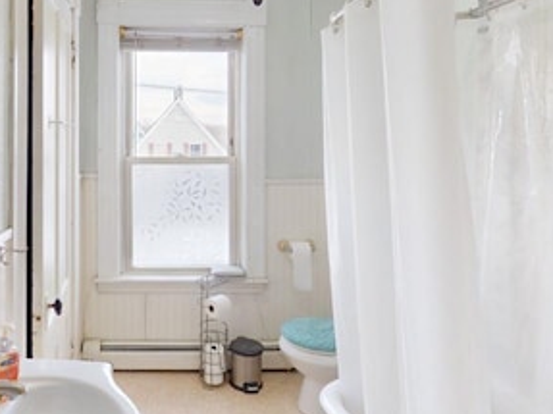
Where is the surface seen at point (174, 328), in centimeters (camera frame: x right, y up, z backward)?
(-61, -72, -357)

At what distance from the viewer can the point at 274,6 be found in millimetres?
3657

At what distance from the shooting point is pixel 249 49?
3614mm

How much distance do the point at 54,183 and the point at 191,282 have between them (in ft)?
4.07

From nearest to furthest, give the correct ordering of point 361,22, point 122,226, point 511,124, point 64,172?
1. point 361,22
2. point 511,124
3. point 64,172
4. point 122,226

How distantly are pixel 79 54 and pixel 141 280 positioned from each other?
1.33 metres

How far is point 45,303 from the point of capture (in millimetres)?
2284

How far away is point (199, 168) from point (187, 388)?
4.24 feet

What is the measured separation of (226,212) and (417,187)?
95.8 inches

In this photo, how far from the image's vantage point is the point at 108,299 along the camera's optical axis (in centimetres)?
350

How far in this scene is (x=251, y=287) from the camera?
3.66 meters

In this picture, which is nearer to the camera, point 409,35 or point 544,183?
point 409,35

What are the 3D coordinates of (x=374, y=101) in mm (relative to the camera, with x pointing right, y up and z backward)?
(253, 284, -1771)

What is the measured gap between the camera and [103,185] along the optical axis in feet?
11.3

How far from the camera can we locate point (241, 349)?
3.39 meters

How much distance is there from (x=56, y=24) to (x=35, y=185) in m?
0.81

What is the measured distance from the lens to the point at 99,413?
1218 millimetres

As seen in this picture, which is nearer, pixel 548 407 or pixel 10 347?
pixel 10 347

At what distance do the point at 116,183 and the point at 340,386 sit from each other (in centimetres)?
192

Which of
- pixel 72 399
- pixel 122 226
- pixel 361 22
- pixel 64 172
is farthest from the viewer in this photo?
pixel 122 226

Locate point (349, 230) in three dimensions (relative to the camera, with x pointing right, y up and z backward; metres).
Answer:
(0.22, -0.08, -2.02)

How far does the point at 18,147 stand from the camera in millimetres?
2018
